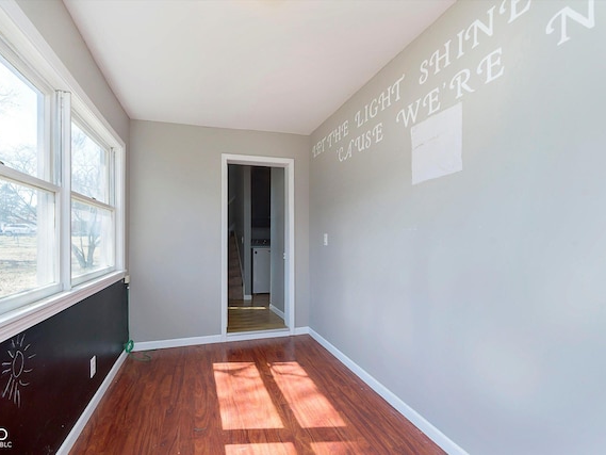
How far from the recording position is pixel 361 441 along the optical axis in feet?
6.43

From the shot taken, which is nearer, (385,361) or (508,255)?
(508,255)

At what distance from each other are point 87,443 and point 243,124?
3083mm

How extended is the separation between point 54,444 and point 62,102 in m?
1.85

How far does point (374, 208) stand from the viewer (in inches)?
104

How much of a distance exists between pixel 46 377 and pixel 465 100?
254 centimetres

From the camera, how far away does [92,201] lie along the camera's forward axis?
247 cm

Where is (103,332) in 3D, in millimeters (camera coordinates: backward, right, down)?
(-2641, -1570, 833)

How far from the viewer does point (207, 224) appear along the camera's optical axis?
381 cm

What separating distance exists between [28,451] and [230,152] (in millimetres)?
3056

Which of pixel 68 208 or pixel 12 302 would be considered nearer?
pixel 12 302

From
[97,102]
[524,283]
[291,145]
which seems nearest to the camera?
[524,283]

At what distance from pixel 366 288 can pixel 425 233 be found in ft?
2.89

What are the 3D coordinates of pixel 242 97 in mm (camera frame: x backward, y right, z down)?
(-3052, -556, -1194)

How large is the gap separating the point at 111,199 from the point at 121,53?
137 cm

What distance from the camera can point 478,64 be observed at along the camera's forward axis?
1.66 meters

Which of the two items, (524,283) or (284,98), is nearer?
(524,283)

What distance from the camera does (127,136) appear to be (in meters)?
3.49

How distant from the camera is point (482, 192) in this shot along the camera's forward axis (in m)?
1.64

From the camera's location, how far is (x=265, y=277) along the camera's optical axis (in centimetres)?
653

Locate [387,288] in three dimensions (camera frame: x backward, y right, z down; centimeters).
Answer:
(-247, 63, 46)

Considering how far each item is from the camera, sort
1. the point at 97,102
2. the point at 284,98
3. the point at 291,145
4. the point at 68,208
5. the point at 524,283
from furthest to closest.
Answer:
the point at 291,145, the point at 284,98, the point at 97,102, the point at 68,208, the point at 524,283

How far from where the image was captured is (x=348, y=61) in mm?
2434
